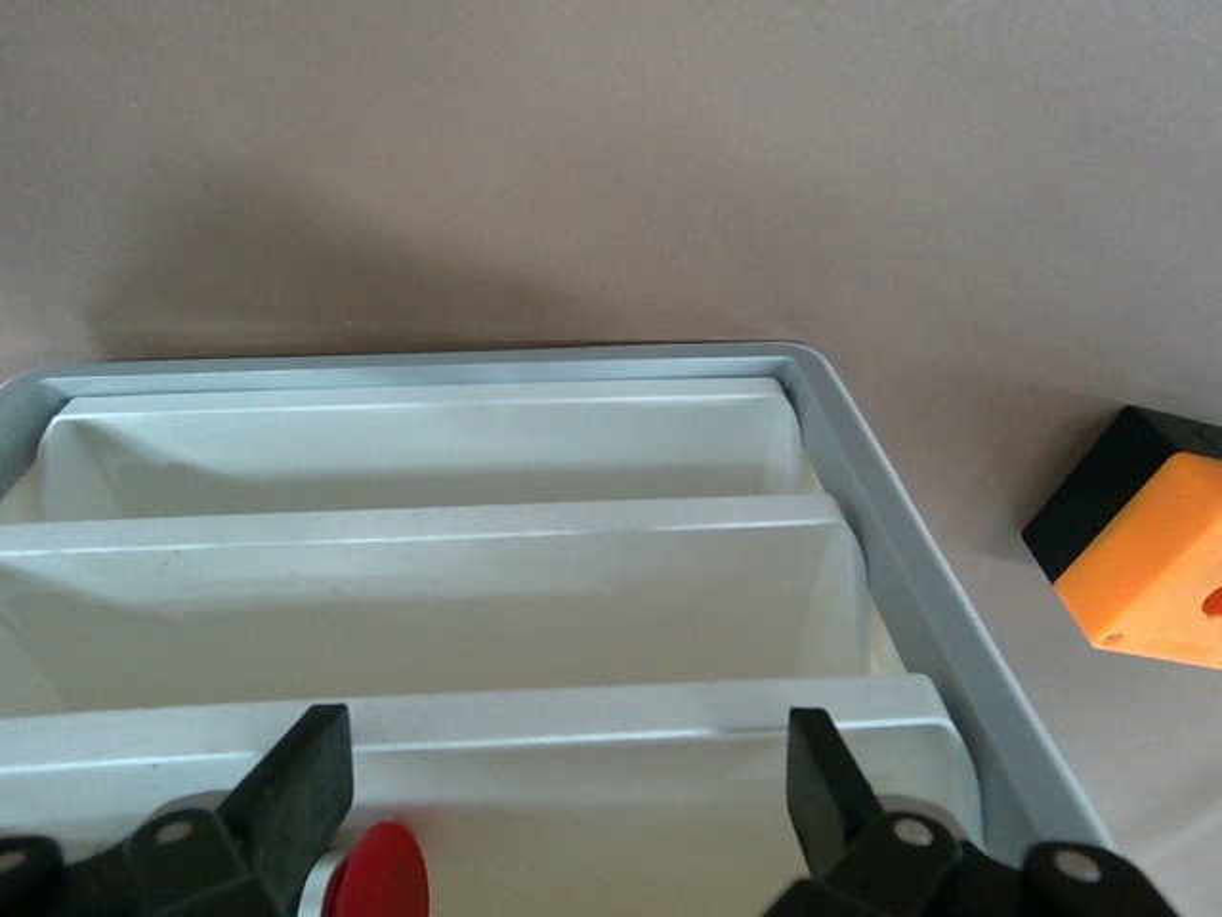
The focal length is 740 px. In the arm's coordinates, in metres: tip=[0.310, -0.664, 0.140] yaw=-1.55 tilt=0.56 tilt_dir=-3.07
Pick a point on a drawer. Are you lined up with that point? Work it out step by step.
Drawer: pixel (631, 713)
Going straight down, the gripper lands at: (570, 746)
Error right in the image ≈ 0.014 m
Error up in the image ≈ 0.013 m
Image right, in the arm's axes = (cos(yaw), sin(yaw)) = (cos(-1.55), sin(-1.55)) = (0.021, -1.000)
Image up, in the arm's axes = (-sin(yaw), cos(yaw)) = (1.000, 0.021)
Move = error right × image right + error up × image up = 0.014 × (0.021, -1.000) + 0.013 × (1.000, 0.021) = (0.013, -0.014) m
Goal = tip + move = (0.310, -0.664) + (0.013, -0.014) = (0.323, -0.678) m
Distance to move = √(0.013² + (-0.014)²) = 0.019 m
Lined up (within 0.02 m)? 0.019 < 0.02, so yes
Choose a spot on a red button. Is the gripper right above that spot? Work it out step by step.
Red button: pixel (377, 877)
Going straight down, the gripper lands at: (570, 746)
Error right in the image ≈ -0.043 m
Error up in the image ≈ -0.020 m
Image right, in the arm's axes = (cos(yaw), sin(yaw)) = (cos(-1.55), sin(-1.55)) = (0.021, -1.000)
Image up, in the arm's axes = (-sin(yaw), cos(yaw)) = (1.000, 0.021)
Move = error right × image right + error up × image up = -0.043 × (0.021, -1.000) + (-0.020) × (1.000, 0.021) = (-0.021, 0.043) m
Goal = tip + move = (0.310, -0.664) + (-0.021, 0.043) = (0.289, -0.621) m
Distance to move = √((-0.021)² + 0.043²) = 0.048 m
Lined up (within 0.02 m)? 0.048 ≥ 0.02, so no
